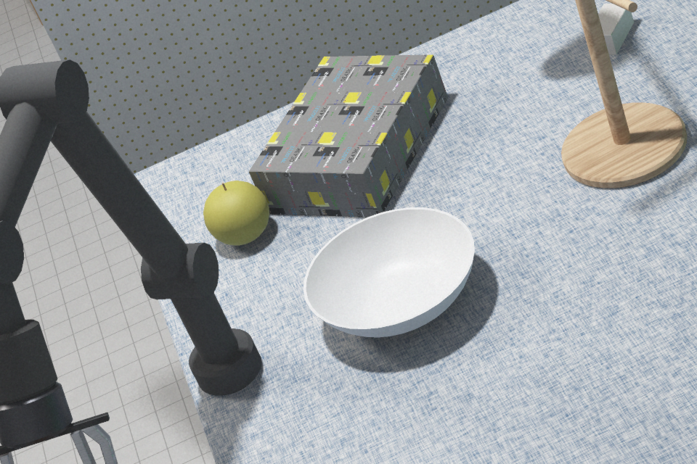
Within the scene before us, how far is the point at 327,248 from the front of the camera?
5.955 ft

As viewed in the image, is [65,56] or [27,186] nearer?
[27,186]

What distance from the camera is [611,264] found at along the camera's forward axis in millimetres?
1729

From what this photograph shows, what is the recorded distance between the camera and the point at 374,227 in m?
1.831

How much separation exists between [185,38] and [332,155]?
519mm

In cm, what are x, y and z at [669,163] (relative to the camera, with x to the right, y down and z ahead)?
(34.3, -7.3, 181.1)

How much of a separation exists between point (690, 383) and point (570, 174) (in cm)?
35.7

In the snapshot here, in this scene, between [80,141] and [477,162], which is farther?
[477,162]

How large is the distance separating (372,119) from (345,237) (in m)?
0.183

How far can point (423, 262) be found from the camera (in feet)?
5.948

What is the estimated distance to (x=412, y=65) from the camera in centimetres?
200.5

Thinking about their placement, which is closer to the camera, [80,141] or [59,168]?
[80,141]

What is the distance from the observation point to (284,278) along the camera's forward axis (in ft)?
6.169

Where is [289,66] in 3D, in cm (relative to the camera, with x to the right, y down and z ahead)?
(-8.5, -23.7, 242.4)

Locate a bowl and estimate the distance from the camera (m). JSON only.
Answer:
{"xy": [390, 272], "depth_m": 1.822}

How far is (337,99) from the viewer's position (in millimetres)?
1999

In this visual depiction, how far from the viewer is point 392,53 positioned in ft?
8.078

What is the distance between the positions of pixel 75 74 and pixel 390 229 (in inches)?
18.41
